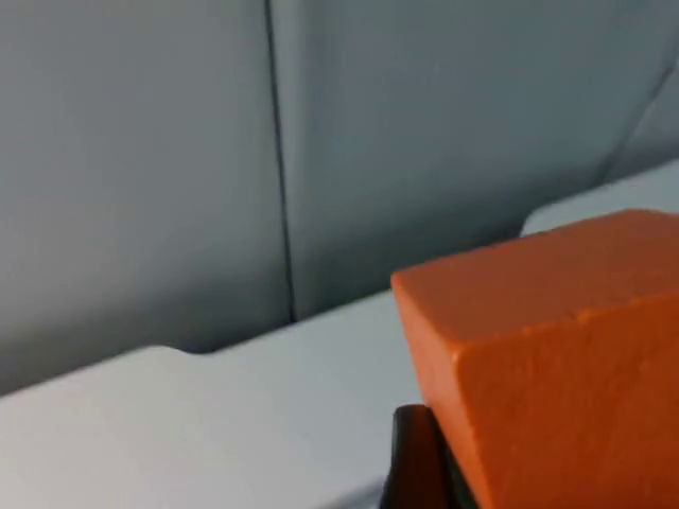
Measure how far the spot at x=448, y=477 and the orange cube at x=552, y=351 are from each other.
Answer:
The Euclidean distance from the spot at x=448, y=477 to the orange cube at x=552, y=351 measures 21 mm.
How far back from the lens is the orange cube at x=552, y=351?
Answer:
From where the picture was taken, the orange cube at x=552, y=351 is about 82 mm away.
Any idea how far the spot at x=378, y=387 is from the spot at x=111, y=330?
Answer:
From the spot at x=378, y=387 to the spot at x=111, y=330 it is 268 mm.
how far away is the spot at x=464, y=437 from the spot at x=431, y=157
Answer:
The direct distance between the spot at x=431, y=157 and the spot at x=464, y=437 works out to 527 mm.
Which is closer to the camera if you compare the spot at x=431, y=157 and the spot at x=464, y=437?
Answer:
Of the spot at x=431, y=157 and the spot at x=464, y=437, the one in front from the camera's view is the spot at x=464, y=437.
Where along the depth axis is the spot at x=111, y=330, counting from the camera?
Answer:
The spot at x=111, y=330 sits 640 mm from the camera.
